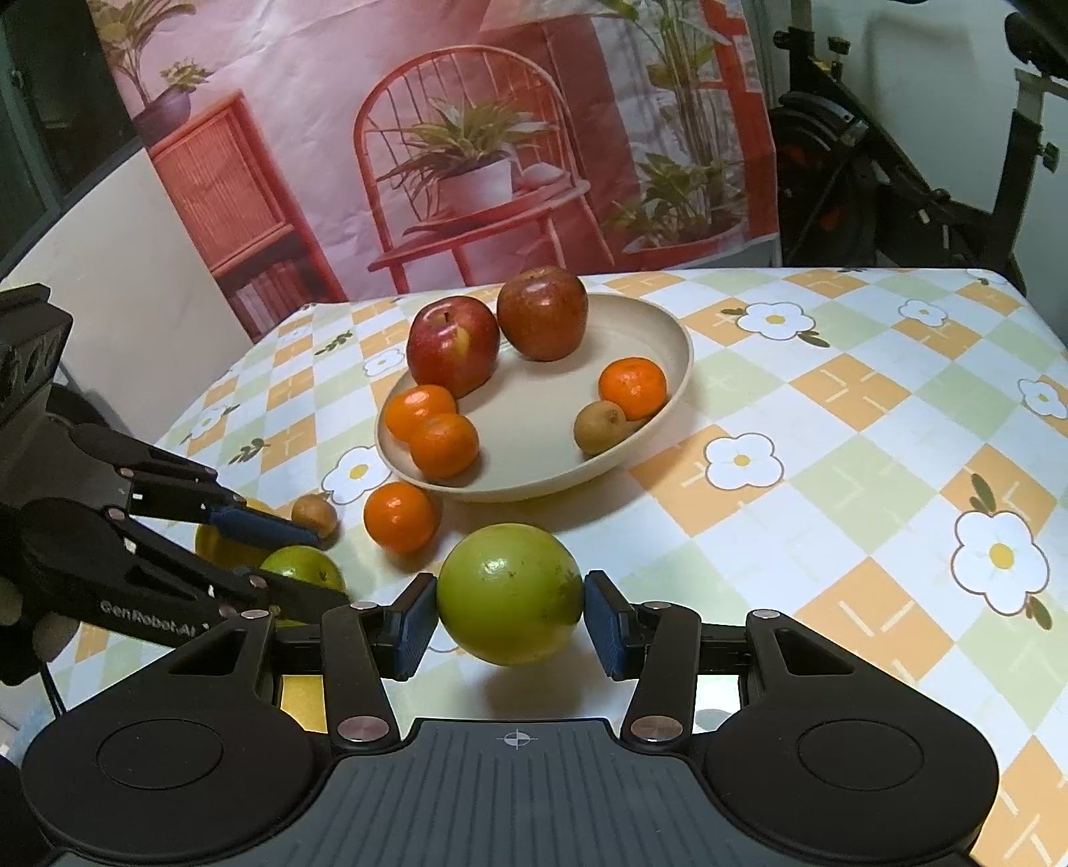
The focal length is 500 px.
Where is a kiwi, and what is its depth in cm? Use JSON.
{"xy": [599, 427], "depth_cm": 24.0}
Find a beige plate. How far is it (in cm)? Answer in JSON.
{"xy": [661, 327], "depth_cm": 29.5}
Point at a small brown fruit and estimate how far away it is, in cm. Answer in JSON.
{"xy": [314, 514], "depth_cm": 26.8}
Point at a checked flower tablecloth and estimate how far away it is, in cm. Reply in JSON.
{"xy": [835, 434], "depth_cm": 21.4}
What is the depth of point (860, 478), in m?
0.191
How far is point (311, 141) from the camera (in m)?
0.688
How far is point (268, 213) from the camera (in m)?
0.740
